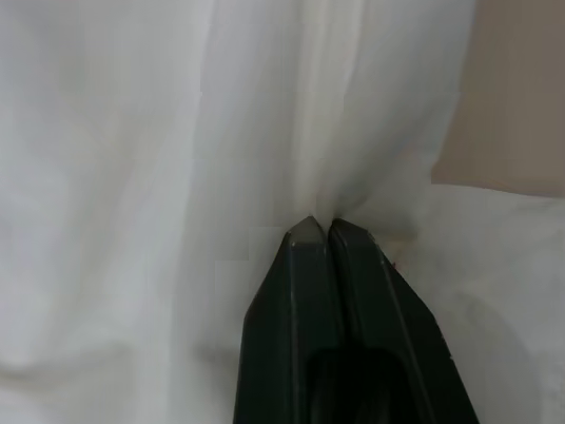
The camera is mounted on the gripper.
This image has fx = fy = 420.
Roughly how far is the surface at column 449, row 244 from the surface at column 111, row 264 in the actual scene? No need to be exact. Around 8 cm
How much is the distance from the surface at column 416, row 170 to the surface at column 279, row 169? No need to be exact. Around 3 cm
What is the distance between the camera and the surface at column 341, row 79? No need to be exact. Around 9 cm
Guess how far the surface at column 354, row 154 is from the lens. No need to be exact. Around 9 cm
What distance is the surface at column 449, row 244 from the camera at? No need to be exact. Around 9 cm
